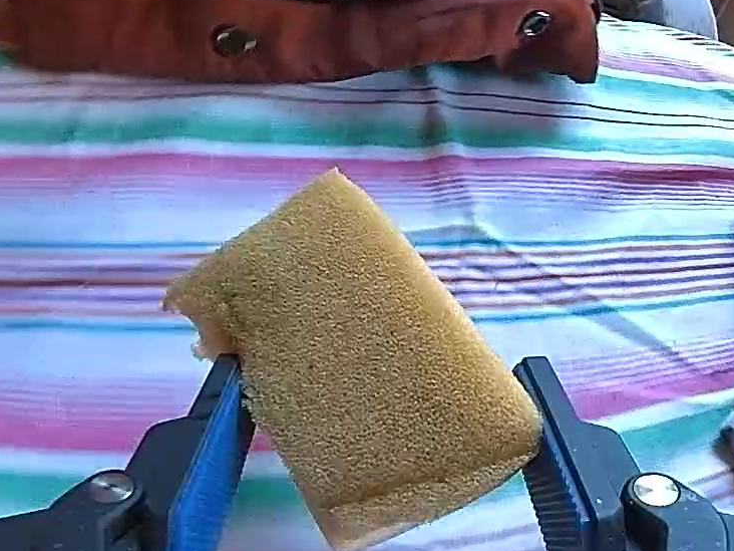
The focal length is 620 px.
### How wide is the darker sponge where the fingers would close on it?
1.7 in

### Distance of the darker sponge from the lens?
4.1 in

